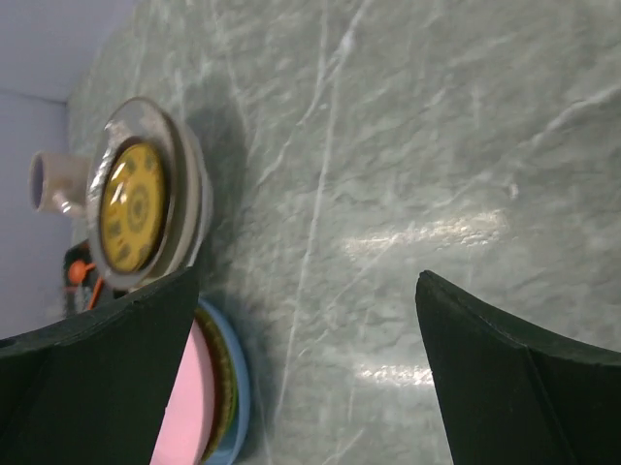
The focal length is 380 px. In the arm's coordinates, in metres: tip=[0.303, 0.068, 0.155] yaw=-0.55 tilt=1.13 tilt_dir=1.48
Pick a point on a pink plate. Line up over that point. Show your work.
Pink plate: at (188, 417)
Spot straight below the gripper: (457, 269)
Gap right in the picture: about -0.224 m
Gap up in the picture: about -0.138 m
Picture right, in the arm's axes = (cos(yaw), sin(yaw)) = (cos(-0.55), sin(-0.55)) = (0.853, -0.523)
Picture up, in the arm's axes = (-sin(yaw), cos(yaw)) = (0.523, 0.853)
Move = gap right * picture right + gap up * picture up = -0.224 * (0.853, -0.523) + (-0.138) * (0.523, 0.853) = (-0.263, -0.001) m
New position = tip + move = (0.303, 0.068) + (-0.263, -0.001) = (0.040, 0.067) m
Length of the move = sqrt((-0.263)^2 + (-0.001)^2) = 0.263 m
Lined up before moving (within 0.02 m)? 0.263 >= 0.02, so no
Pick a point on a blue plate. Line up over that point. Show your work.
Blue plate: at (229, 448)
Spot straight below the gripper: (457, 269)
Gap right in the picture: about -0.212 m
Gap up in the picture: about -0.175 m
Picture right, in the arm's axes = (cos(yaw), sin(yaw)) = (cos(-0.55), sin(-0.55)) = (0.853, -0.523)
Picture up, in the arm's axes = (-sin(yaw), cos(yaw)) = (0.523, 0.853)
Move = gap right * picture right + gap up * picture up = -0.212 * (0.853, -0.523) + (-0.175) * (0.523, 0.853) = (-0.272, -0.038) m
New position = tip + move = (0.303, 0.068) + (-0.272, -0.038) = (0.031, 0.030) m
Length of the move = sqrt((-0.272)^2 + (-0.038)^2) = 0.275 m
Lined up before moving (within 0.02 m)? 0.275 >= 0.02, so no
